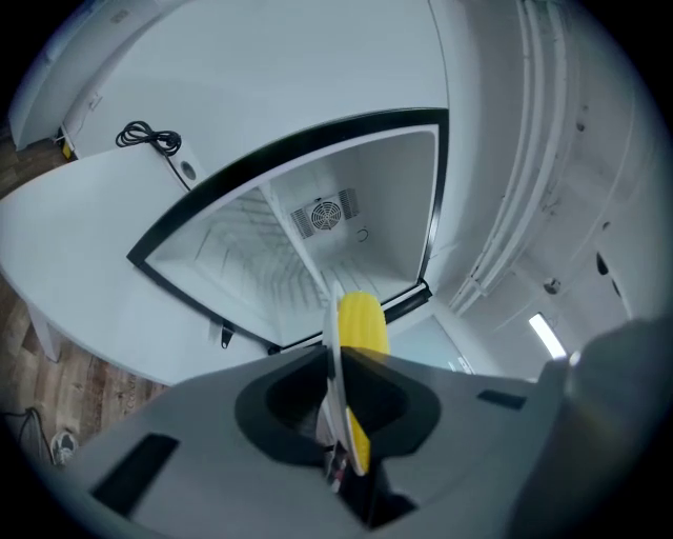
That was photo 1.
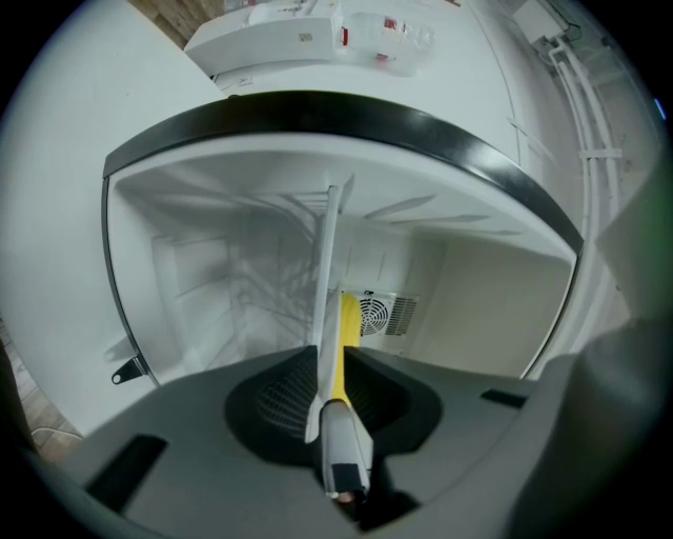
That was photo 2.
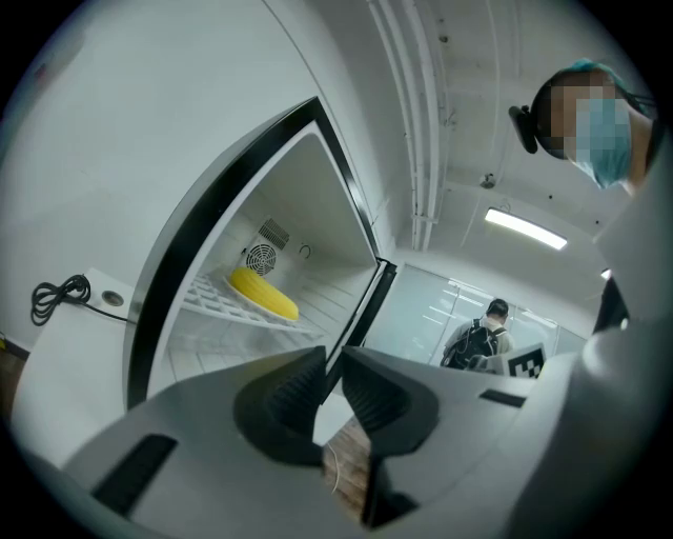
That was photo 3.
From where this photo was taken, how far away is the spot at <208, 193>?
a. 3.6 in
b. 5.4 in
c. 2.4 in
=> a.
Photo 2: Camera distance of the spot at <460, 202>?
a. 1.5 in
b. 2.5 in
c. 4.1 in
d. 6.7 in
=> b.
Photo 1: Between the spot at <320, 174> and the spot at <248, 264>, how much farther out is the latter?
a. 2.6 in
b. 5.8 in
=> a.
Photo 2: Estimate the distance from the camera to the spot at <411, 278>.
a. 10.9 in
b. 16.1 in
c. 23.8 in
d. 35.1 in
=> a.
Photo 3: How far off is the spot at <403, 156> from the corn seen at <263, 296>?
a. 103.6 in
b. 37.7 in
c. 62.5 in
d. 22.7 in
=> a.
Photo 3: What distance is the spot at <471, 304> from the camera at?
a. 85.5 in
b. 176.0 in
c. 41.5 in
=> a.
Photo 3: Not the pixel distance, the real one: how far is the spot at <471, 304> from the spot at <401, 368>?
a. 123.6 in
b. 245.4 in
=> a.
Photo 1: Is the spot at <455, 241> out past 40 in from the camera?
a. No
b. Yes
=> b.
